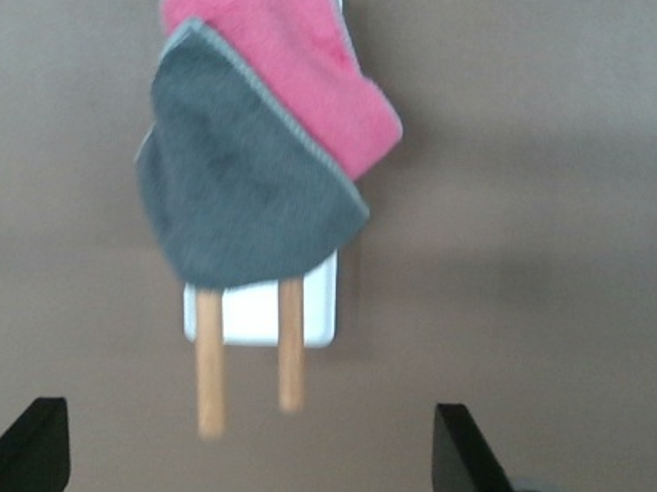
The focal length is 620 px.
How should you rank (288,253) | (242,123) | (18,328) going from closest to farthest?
(242,123) < (288,253) < (18,328)

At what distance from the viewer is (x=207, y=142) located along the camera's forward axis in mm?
281

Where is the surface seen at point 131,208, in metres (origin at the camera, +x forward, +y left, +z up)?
(0.427, 0.138, 0.026)

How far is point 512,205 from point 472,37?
11.6 centimetres

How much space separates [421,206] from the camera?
16.88 inches

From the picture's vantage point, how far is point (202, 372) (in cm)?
31.7

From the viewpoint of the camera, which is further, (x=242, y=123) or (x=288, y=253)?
(x=288, y=253)

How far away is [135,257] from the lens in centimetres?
43.5

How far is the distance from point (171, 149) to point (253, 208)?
4.7 cm

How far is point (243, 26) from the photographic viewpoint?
0.881 ft

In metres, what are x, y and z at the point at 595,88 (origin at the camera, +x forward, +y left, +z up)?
(0.410, -0.175, 0.104)

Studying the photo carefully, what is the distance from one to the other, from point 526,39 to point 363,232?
0.546 ft

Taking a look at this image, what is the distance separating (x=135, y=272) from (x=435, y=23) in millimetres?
268

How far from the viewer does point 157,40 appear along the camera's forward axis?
0.40 meters

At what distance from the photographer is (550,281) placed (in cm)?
44.2

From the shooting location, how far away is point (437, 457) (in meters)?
0.15

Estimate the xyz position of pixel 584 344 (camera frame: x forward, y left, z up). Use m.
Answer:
(0.453, -0.180, -0.069)

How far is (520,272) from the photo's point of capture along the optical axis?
440 millimetres

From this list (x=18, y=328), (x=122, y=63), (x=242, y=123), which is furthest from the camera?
(x=18, y=328)

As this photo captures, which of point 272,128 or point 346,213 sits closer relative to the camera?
point 272,128

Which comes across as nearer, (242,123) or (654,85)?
(242,123)

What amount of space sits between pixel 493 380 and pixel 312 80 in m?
0.27

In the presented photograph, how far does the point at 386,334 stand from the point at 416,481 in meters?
0.12
